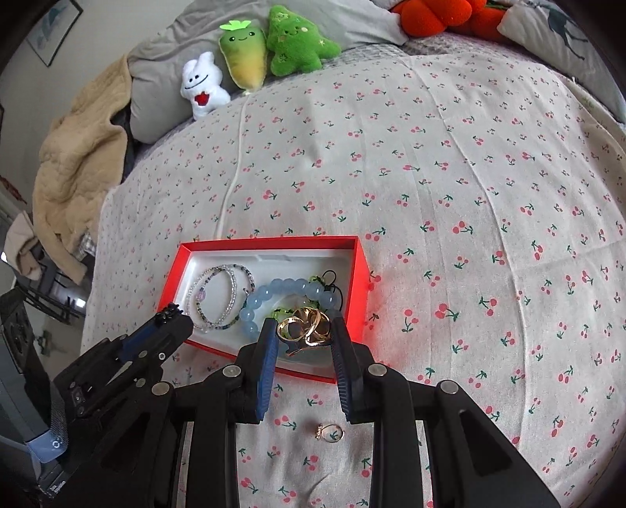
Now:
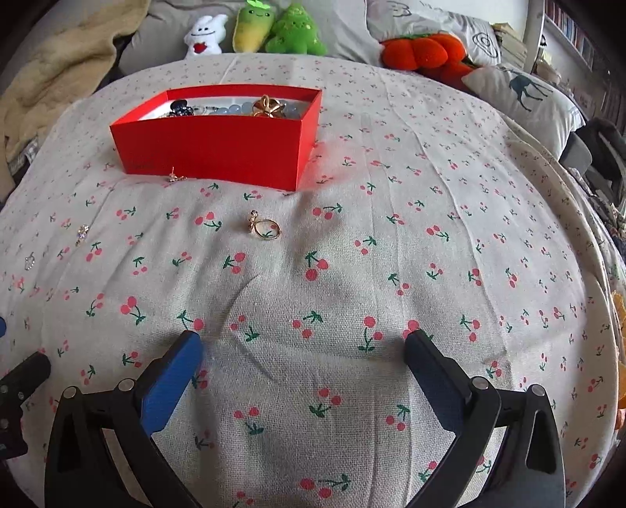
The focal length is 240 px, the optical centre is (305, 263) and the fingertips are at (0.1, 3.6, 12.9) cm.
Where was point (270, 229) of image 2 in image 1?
[335, 430]
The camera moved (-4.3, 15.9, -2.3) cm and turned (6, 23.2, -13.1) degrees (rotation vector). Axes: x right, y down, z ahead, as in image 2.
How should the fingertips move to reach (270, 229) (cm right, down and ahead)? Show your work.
Match in image 1: (335, 430)
Lens distortion: too large to triangulate
Depth ≈ 14.6 cm
Right of the camera = (x - centre x) · depth / focal length = (270 - 305) · 14.6 / 240 = -2.1 cm
Down from the camera = (y - centre y) · depth / focal length = (229 - 263) · 14.6 / 240 = -2.1 cm
Offset = (right, down, depth) - fingertips = (-2.1, -2.1, 14.6) - (0.1, 3.6, 12.9) = (-2.2, -5.7, 1.7) cm
If I closed now, would that point be between the fingertips? no
